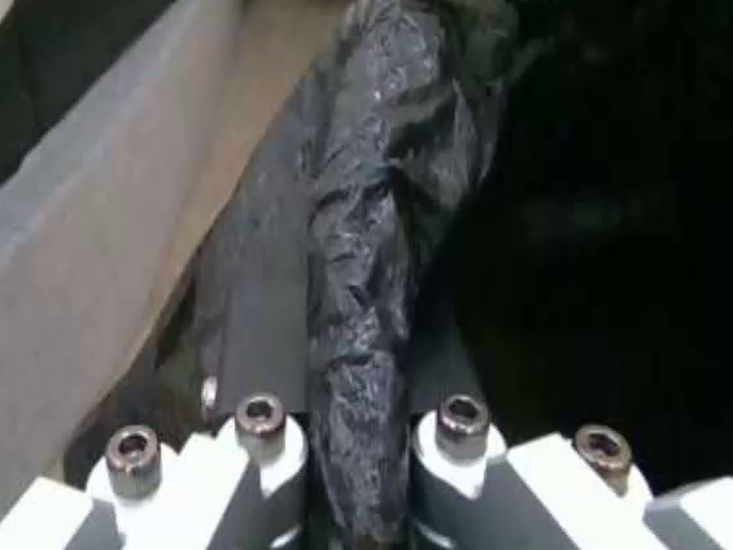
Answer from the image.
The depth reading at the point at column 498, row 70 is 13.3 cm.
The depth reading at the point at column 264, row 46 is 102.5 cm.
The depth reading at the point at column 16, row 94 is 42.8 cm.
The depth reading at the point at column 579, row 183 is 18.6 cm.
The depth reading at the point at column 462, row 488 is 9.2 cm.
